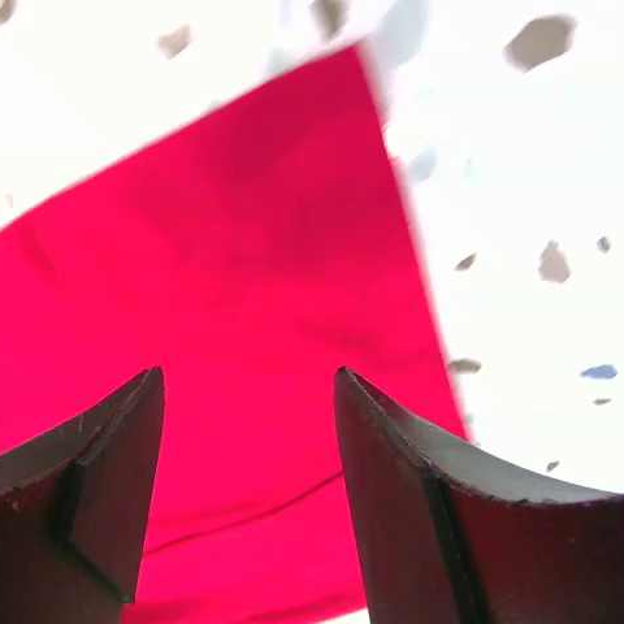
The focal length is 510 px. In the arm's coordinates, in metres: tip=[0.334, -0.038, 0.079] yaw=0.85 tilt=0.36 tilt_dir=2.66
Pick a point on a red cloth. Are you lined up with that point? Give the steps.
Red cloth: at (239, 256)
Spot straight below the gripper: (264, 280)
Gap right in the image ≈ -0.009 m
Gap up in the image ≈ 0.011 m
Image right, in the arm's axes = (cos(yaw), sin(yaw)) = (cos(0.85), sin(0.85)) = (0.660, 0.751)
Image up, in the arm's axes = (-sin(yaw), cos(yaw)) = (-0.751, 0.660)
Move = gap right × image right + gap up × image up = -0.009 × (0.660, 0.751) + 0.011 × (-0.751, 0.660) = (-0.014, 0.001) m
Goal = tip + move = (0.334, -0.038) + (-0.014, 0.001) = (0.320, -0.037) m
Distance to move = √((-0.014)² + 0.001²) = 0.014 m
Lined up (within 0.02 m)? 0.014 < 0.02, so yes
